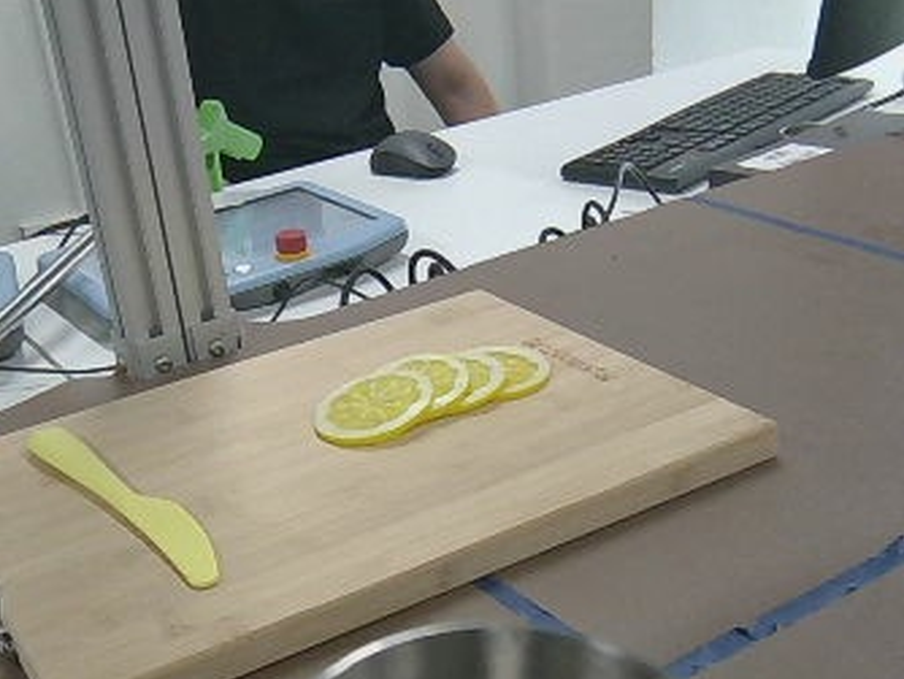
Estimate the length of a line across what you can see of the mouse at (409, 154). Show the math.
Real size ≈ 9.4 cm
Endpoints: (372, 154), (456, 154)
Size in the image = 456 - 372 = 84 px
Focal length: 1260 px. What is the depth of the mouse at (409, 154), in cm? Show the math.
Distance = focal length * real size / size in the image = 1260 * 9.4 / 84 = 141.0 cm
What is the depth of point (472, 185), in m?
1.342
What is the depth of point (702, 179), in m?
1.253
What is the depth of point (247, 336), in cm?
73.1
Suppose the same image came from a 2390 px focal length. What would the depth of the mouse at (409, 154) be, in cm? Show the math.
Distance = focal length * real size / size in the image = 2390 * 9.4 / 84 = 267.5 cm
